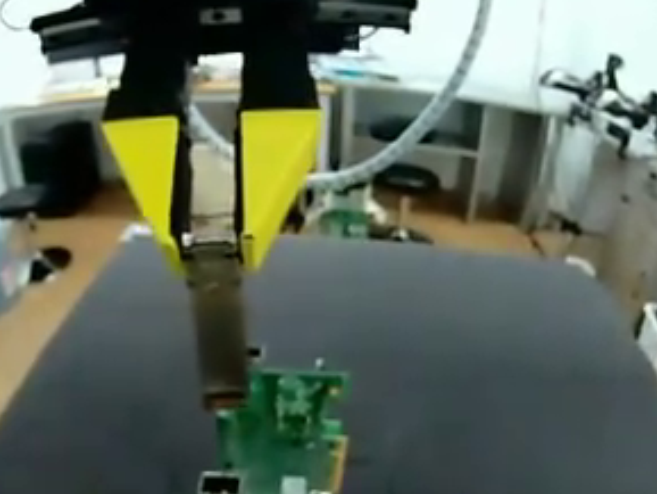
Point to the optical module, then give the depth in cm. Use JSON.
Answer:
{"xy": [219, 338], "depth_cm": 14.6}

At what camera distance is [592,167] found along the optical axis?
2.202m

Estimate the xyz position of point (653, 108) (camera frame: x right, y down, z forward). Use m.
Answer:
(1.382, -0.655, 1.651)

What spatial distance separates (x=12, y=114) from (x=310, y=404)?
2.693 m

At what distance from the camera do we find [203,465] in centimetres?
32.7

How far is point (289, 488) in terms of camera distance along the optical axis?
0.823ft

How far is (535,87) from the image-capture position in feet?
7.767

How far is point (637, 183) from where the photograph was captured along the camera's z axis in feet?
5.584

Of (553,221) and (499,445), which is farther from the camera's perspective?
(553,221)

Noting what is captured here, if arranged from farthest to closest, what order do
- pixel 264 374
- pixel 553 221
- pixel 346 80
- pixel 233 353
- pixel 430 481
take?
pixel 553 221, pixel 346 80, pixel 430 481, pixel 264 374, pixel 233 353

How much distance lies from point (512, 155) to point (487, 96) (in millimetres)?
481

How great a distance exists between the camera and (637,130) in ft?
5.612

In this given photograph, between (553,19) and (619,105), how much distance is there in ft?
3.159

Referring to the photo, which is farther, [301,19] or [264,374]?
[264,374]

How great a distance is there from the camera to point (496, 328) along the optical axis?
51.0 cm

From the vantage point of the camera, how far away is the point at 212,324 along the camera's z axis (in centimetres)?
14.5

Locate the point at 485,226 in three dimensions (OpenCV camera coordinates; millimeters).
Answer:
(888, -138, 2636)

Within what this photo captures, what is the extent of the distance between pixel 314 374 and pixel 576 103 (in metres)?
2.433
